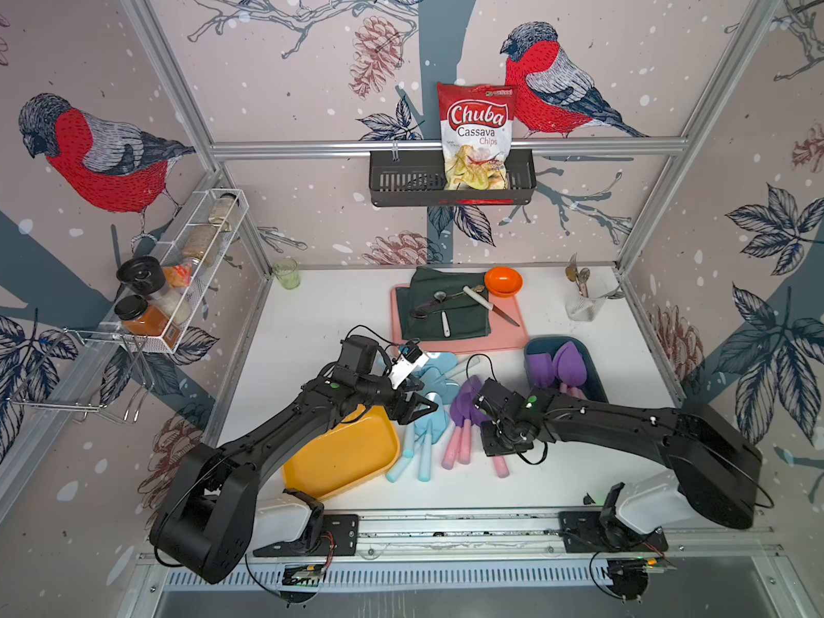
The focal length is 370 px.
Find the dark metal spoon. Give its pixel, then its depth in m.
(421, 311), 1.102 m
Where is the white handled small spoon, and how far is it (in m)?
(445, 324), 1.073 m
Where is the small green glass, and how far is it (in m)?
(286, 269), 1.186 m
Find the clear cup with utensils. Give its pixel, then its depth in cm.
(578, 304), 103.3 cm
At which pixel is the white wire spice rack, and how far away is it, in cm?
(175, 282), 69.6 cm
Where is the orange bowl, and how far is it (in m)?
(499, 281), 1.131 m
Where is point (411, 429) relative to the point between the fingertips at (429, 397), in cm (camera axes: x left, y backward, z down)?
4.0, -5.1, 8.8
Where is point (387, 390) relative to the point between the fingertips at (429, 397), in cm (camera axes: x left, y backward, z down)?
8.3, 7.7, -3.5
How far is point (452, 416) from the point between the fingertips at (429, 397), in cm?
13.3
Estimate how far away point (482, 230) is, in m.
1.204
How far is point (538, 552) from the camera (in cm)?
73.1
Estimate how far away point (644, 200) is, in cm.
110.7
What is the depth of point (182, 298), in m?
0.688
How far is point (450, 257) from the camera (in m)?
1.254
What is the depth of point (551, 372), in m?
0.968
